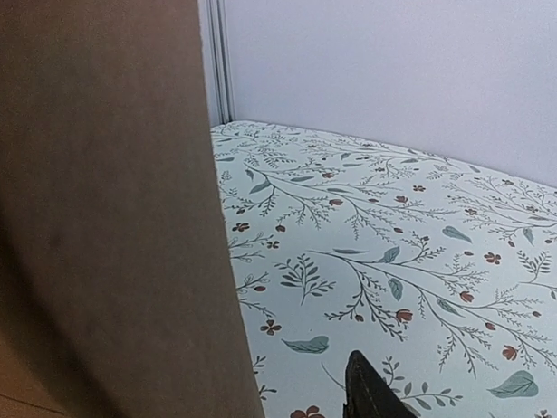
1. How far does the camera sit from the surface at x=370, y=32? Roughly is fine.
17in
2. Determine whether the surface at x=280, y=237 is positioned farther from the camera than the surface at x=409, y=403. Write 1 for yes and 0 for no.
1
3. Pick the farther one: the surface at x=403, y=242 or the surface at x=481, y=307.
the surface at x=403, y=242
